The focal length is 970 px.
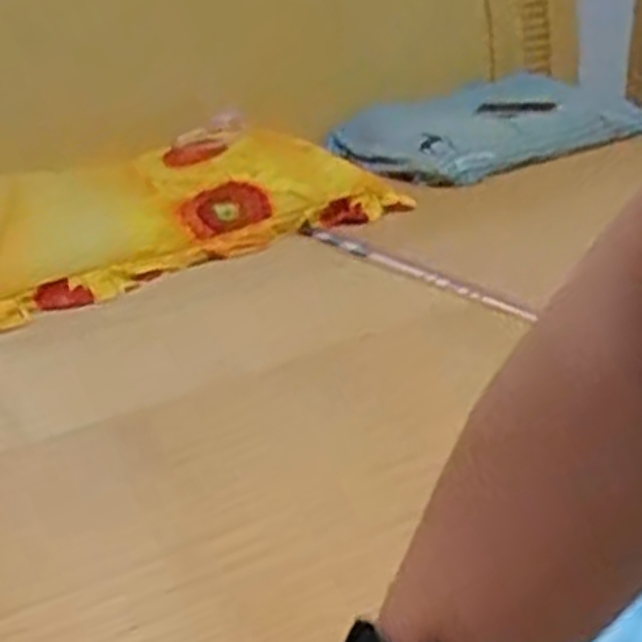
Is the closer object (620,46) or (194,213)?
(194,213)

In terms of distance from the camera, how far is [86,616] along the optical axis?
0.744 m

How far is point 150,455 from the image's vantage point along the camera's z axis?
1012mm

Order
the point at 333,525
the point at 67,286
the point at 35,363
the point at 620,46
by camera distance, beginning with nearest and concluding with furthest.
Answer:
the point at 333,525, the point at 35,363, the point at 67,286, the point at 620,46

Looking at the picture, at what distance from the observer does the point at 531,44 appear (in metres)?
2.318

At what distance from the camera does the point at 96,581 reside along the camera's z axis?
781mm

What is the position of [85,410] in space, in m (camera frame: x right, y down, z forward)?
(-0.272, 0.103, 1.106)

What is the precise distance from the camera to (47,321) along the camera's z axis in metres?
1.387

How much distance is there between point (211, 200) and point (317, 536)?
890 millimetres

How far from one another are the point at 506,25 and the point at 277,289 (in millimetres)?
1117

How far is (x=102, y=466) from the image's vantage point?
3.254 ft

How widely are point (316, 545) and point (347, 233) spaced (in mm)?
922

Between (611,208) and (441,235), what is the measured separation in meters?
0.409

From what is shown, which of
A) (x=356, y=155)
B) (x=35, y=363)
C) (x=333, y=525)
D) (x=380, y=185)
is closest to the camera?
(x=333, y=525)

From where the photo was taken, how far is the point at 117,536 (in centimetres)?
83.9

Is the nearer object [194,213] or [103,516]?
[103,516]

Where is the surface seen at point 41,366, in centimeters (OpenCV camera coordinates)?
(-36.0, 5.9, 124.0)

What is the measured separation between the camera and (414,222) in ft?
5.785

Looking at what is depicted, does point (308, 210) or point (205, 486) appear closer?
point (205, 486)

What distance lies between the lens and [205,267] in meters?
1.549

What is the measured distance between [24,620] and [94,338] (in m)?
0.623

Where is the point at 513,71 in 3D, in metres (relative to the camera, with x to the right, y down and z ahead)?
(0.428, -0.551, 2.305)

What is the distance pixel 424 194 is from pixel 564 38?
0.785 meters
